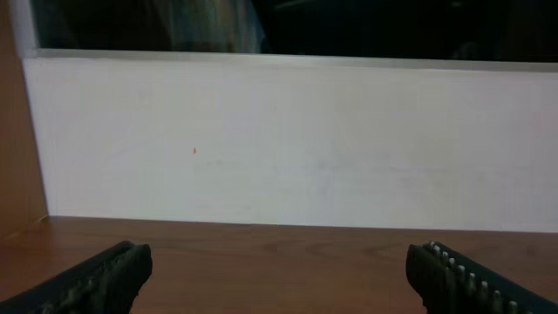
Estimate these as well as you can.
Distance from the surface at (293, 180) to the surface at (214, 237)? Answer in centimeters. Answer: 21.0cm.
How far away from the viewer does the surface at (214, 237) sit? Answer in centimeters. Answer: 59.6cm.
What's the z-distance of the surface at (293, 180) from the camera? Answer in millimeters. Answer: 640mm.
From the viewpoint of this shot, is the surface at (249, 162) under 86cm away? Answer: Yes.
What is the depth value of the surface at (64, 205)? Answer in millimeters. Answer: 661mm.
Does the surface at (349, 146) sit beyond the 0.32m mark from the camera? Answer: Yes.
